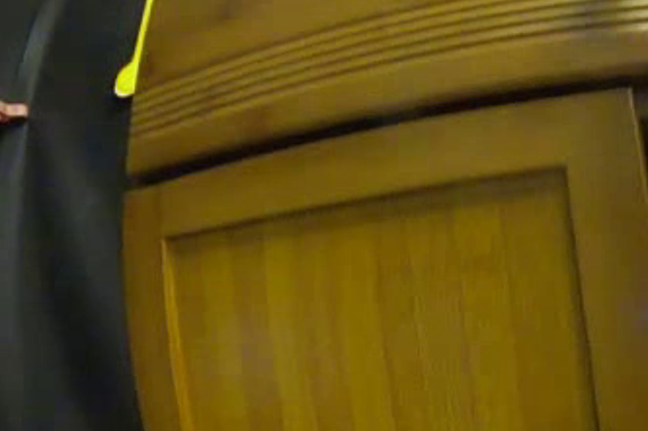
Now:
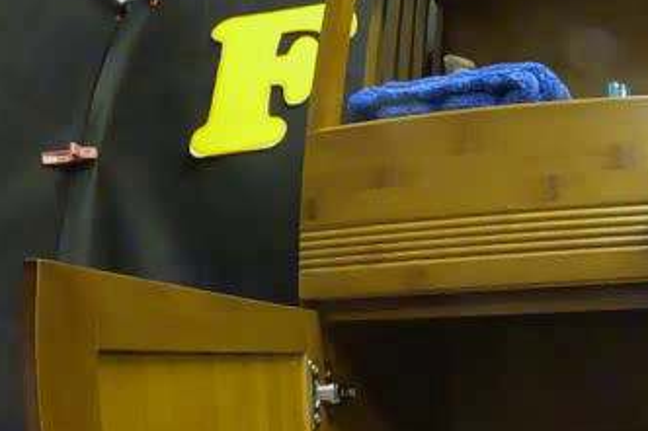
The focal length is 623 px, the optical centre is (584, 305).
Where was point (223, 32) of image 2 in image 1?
out of view
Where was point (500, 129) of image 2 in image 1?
out of view
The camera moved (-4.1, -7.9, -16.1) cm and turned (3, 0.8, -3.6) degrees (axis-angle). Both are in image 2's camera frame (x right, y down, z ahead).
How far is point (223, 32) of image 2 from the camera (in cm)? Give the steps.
Match in image 1: out of view, so can't triangulate
Depth by eye ~ 91.9 cm
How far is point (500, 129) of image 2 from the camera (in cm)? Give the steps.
Match in image 1: out of view, so can't triangulate
Depth by eye ~ 44.8 cm
